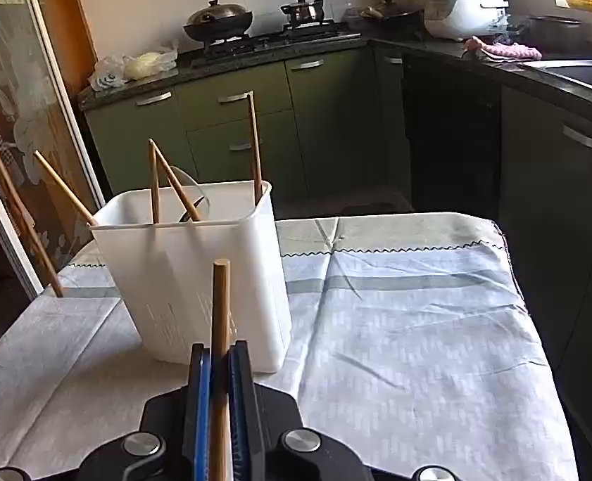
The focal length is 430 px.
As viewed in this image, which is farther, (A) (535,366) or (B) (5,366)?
(B) (5,366)

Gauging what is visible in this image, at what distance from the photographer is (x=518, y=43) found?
122.2cm

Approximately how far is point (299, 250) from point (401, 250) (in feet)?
0.408

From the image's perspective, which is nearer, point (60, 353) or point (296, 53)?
point (60, 353)

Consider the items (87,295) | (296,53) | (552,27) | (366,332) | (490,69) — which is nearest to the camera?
(366,332)

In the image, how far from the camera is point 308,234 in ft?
1.842

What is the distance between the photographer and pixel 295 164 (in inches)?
76.69

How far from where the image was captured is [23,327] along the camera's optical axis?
466mm

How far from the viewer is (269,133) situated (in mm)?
1845

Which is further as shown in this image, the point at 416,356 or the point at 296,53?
the point at 296,53

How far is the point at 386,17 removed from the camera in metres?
1.729

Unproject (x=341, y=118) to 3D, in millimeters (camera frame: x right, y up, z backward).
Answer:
(215, 538, -1876)

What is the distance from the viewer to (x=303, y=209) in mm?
2066

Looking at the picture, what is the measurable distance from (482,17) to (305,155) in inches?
39.00

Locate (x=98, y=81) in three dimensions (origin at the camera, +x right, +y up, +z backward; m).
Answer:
(-0.871, 0.742, -1.744)

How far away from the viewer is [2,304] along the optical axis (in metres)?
1.782

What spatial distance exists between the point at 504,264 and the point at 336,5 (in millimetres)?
2108

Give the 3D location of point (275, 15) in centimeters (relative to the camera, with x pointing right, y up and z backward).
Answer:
(-6.3, 119.0, -208.0)

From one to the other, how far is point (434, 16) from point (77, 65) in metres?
1.554

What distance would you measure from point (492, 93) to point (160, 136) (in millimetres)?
1314

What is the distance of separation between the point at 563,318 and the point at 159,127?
1.620 m

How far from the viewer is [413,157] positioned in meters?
1.677

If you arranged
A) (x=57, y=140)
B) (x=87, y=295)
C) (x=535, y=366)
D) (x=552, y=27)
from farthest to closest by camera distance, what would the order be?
(x=57, y=140) → (x=552, y=27) → (x=87, y=295) → (x=535, y=366)
